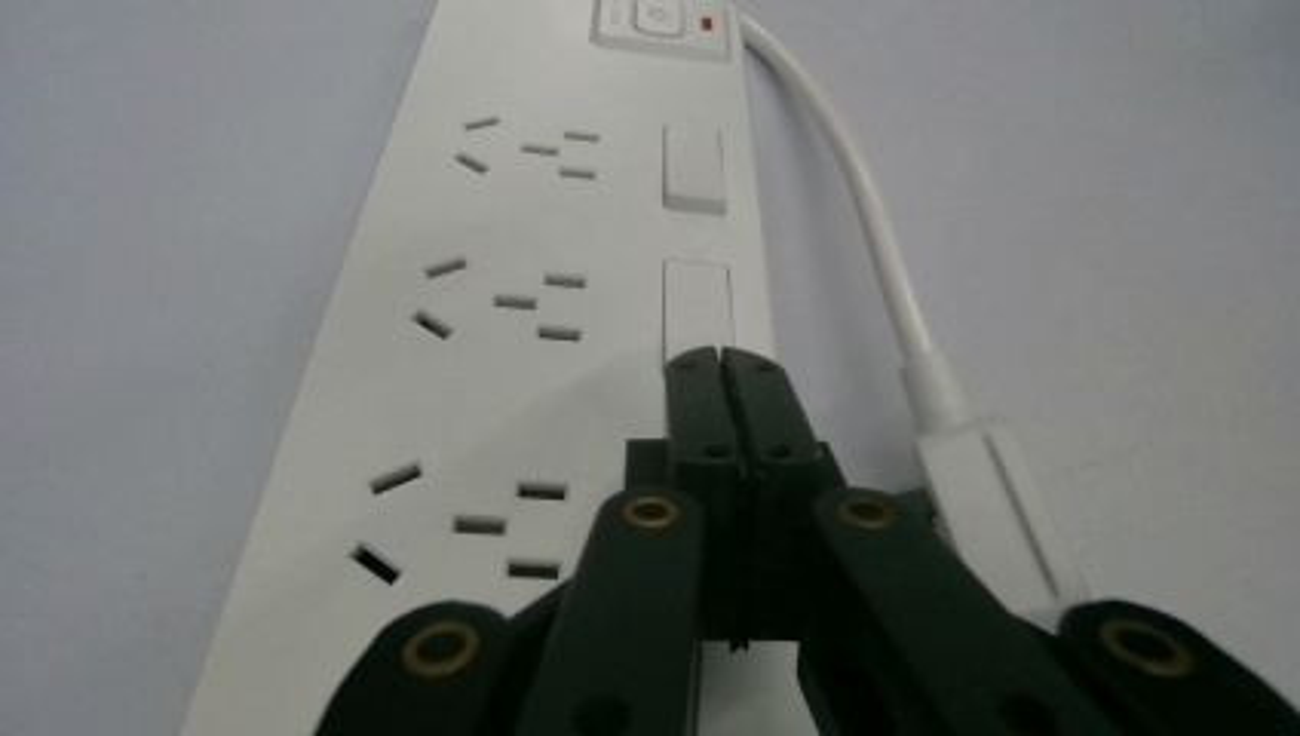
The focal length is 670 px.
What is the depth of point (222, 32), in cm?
19.7
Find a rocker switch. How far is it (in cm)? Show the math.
Position in the image: (697, 305)
Edge pixels: (663, 311), (731, 311)
Size in pixels = 731 - 663 = 68 px
Physical size ≈ 1.4 cm
Distance = focal length · physical size / size in pixels = 670 · 1.4 / 68 = 13.8 cm
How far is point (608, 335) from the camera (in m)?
0.125
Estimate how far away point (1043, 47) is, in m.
0.257
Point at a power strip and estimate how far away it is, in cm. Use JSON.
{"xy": [461, 400], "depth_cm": 11.3}
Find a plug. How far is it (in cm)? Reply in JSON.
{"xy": [994, 498], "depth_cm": 10.7}
